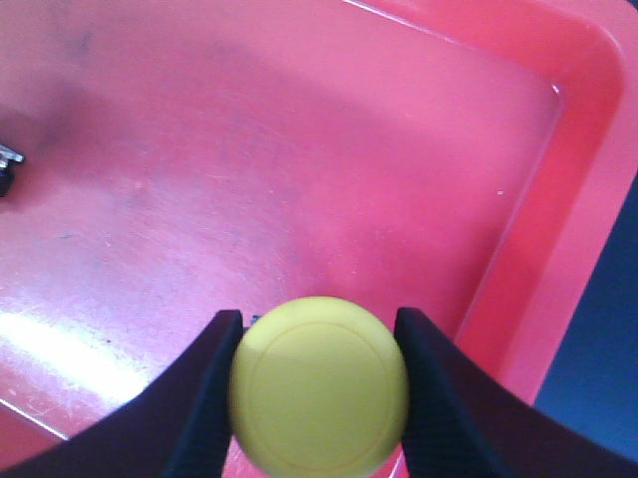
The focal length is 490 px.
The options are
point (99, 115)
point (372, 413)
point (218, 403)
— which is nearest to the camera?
point (218, 403)

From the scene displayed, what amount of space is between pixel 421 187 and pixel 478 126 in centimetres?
3.6

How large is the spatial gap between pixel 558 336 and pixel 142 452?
0.490ft

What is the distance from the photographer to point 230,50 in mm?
226

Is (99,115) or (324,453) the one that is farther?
(99,115)

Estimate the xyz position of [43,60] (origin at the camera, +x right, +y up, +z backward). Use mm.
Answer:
(-130, 77, -235)

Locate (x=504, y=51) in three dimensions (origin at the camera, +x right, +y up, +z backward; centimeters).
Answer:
(7.8, 7.2, -20.8)

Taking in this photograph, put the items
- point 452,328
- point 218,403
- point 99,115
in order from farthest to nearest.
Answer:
point 99,115 > point 452,328 > point 218,403

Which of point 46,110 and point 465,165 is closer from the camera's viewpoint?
point 465,165

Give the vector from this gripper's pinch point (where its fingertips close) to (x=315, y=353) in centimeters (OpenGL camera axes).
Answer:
(-0.1, 0.3, 1.6)

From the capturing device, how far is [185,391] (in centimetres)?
8.1

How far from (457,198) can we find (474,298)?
42 millimetres

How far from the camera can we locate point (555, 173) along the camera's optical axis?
0.198m

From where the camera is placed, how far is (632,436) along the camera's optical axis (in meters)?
0.194

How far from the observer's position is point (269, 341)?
0.103 metres

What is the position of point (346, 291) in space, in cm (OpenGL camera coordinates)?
(1.2, -2.9, -20.9)

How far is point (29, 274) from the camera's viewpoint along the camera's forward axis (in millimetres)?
223

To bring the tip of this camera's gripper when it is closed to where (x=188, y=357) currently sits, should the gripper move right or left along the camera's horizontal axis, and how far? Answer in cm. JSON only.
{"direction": "left", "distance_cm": 2.4}

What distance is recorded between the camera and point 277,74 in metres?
0.223

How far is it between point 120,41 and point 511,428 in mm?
231

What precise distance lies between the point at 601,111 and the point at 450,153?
5.7cm

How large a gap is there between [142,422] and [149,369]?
152mm

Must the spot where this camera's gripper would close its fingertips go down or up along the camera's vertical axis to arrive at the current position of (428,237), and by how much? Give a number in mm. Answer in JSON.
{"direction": "up", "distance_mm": 24}

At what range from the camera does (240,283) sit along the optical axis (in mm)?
214

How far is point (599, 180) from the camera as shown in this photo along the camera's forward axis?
0.178 m

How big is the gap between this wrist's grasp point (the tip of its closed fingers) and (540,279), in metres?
0.098

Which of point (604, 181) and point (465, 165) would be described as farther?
point (465, 165)
